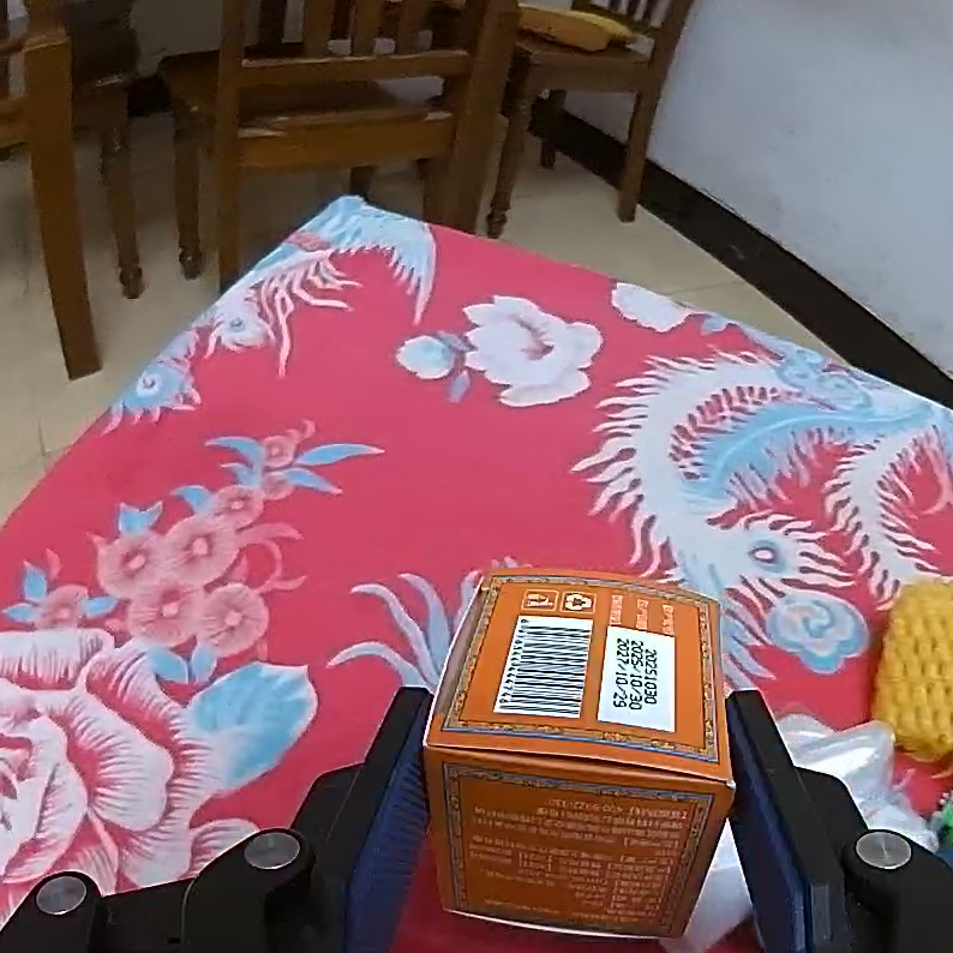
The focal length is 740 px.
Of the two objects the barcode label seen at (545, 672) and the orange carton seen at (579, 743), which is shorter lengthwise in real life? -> The barcode label.
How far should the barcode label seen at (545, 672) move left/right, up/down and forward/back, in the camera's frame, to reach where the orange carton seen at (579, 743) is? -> Right: 0.5 cm / down: 0.8 cm / back: 1.0 cm.
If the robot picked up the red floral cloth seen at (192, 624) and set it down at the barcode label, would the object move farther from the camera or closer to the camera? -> Closer.
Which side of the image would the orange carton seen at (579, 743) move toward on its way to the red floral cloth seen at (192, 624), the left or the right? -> Left.
